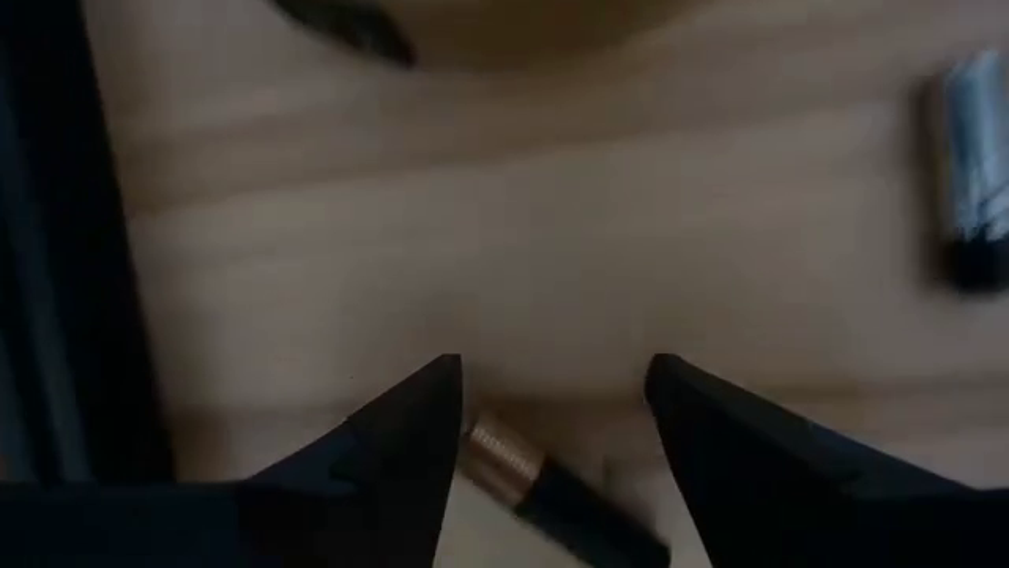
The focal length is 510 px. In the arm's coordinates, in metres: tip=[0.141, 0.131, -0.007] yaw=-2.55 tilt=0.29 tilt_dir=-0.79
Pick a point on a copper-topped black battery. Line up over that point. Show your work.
Copper-topped black battery: at (536, 489)
Going straight down, the gripper lands at: (554, 374)
Gap right in the picture ≈ -0.004 m
Gap up in the picture ≈ -0.022 m
Picture right, in the arm's axes = (cos(yaw), sin(yaw)) = (cos(-2.55), sin(-2.55)) = (-0.830, -0.558)
Picture up, in the arm's axes = (-sin(yaw), cos(yaw)) = (0.558, -0.830)
Move = gap right × picture right + gap up × picture up = -0.004 × (-0.830, -0.558) + (-0.022) × (0.558, -0.830) = (-0.009, 0.020) m
New position = tip + move = (0.141, 0.131) + (-0.009, 0.020) = (0.132, 0.151) m
Distance to move = √((-0.009)² + 0.020²) = 0.022 m
Lined up to begin with (within 0.02 m)? 0.022 ≥ 0.02, so no
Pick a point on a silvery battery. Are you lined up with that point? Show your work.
Silvery battery: at (970, 174)
Going straight down, the gripper lands at: (554, 374)
Gap right in the picture ≈ 0.080 m
Gap up in the picture ≈ 0.042 m
Picture right, in the arm's axes = (cos(yaw), sin(yaw)) = (cos(-2.55), sin(-2.55)) = (-0.830, -0.558)
Picture up, in the arm's axes = (-sin(yaw), cos(yaw)) = (0.558, -0.830)
Move = gap right × picture right + gap up × picture up = 0.080 × (-0.830, -0.558) + 0.042 × (0.558, -0.830) = (-0.043, -0.080) m
New position = tip + move = (0.141, 0.131) + (-0.043, -0.080) = (0.098, 0.051) m
Distance to move = √((-0.043)² + (-0.080)²) = 0.091 m
Lined up (within 0.02 m)? 0.091 ≥ 0.02, so no
